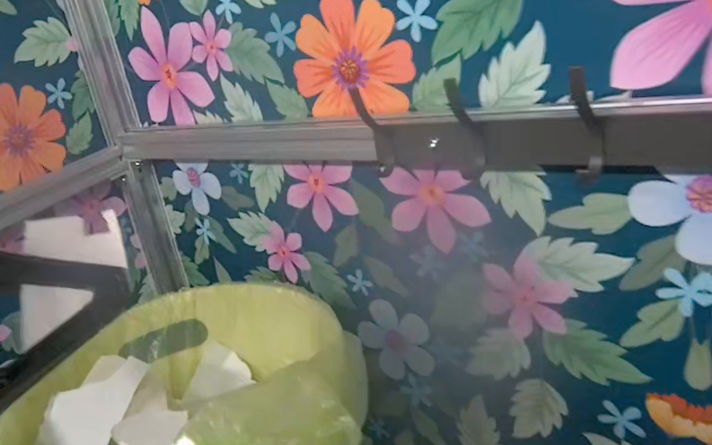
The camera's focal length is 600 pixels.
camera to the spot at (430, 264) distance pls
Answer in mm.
572 millimetres, roughly.

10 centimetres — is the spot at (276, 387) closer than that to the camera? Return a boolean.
False

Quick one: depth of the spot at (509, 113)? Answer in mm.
Close to 461 millimetres.

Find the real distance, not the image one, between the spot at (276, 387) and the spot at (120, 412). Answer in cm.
Roughly 16.2 centimetres.

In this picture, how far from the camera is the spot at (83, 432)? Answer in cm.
Around 41.1 centimetres.

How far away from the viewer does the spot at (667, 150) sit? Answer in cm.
About 39.6 centimetres from the camera.

